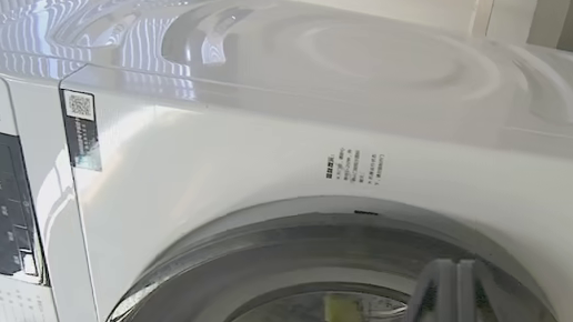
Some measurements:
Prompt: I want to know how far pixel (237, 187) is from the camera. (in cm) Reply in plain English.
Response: The estimated depth of pixel (237, 187) from the camera is 46.6 cm.

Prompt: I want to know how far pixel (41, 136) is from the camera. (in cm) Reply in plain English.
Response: The estimated depth of pixel (41, 136) from the camera is 47.7 cm.

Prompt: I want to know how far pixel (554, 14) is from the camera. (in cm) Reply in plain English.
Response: The estimated depth of pixel (554, 14) from the camera is 98.2 cm.

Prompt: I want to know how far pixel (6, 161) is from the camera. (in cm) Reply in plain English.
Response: The estimated depth of pixel (6, 161) from the camera is 49.7 cm.

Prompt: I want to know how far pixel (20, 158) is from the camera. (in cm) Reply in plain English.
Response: The estimated depth of pixel (20, 158) from the camera is 49.2 cm.

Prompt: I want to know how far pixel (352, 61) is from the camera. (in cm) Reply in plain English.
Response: The estimated depth of pixel (352, 61) from the camera is 55.2 cm.

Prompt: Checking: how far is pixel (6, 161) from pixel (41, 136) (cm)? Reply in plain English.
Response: The distance from pixel (6, 161) to pixel (41, 136) is 4.4 cm.

